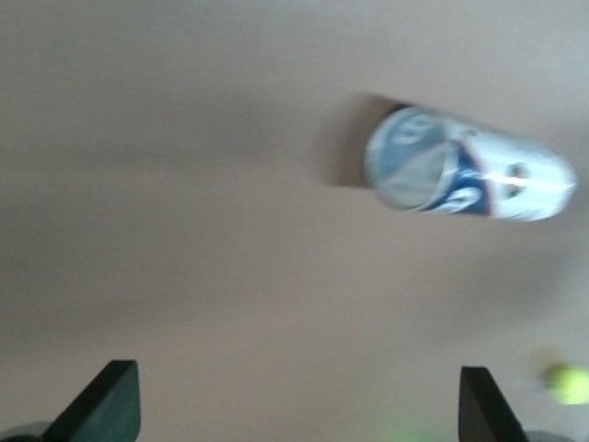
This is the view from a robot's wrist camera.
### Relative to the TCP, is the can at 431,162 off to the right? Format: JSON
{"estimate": true}

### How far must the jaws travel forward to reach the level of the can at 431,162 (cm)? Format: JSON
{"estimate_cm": 23}

